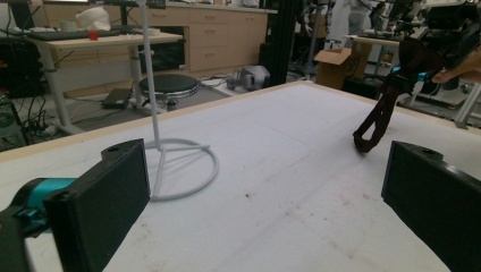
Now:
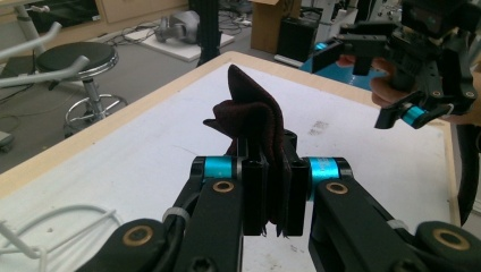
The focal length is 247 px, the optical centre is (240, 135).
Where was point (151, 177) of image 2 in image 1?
[237, 135]
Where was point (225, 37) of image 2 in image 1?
hidden
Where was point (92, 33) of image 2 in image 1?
hidden
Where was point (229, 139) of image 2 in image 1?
[303, 125]
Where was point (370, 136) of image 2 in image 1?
[444, 143]
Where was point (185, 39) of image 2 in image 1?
[252, 88]
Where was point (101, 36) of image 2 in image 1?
hidden
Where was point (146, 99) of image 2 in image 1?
[231, 98]
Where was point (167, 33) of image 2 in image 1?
[237, 82]
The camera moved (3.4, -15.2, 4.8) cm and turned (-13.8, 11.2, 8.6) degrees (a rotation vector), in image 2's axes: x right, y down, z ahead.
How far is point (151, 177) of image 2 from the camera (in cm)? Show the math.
Same point in image 1: (237, 135)
Lens distortion: small
Without the rotation = (237, 135) rotated by (13.8, -11.2, -8.6) degrees = (182, 78)
Shift in y = 78 - 177 = -99 px
Pixels from centre = 78 - 135 = -57 px
Depth = (focal length * move down - pixels from centre * move ahead) / shift = (247 * (-15.2) - (-57) * 4.8) / (-99) = (-3754.4 - (-273.6)) / (-99) = -3480.8 / (-99) = 35.2 cm
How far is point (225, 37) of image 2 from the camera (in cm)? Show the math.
Same point in image 1: hidden, so can't triangulate
Depth: about 247.8 cm
